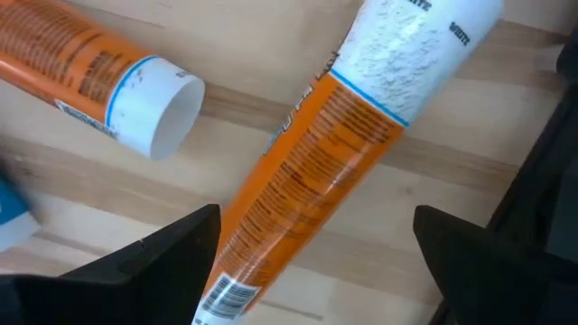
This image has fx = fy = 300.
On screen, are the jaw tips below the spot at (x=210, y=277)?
No
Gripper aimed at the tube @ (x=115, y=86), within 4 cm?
No
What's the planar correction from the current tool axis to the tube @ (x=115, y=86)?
Left 8.7 cm / up 4.3 cm
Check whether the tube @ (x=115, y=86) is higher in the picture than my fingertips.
Yes
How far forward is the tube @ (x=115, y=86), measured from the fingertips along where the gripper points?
3.5 cm
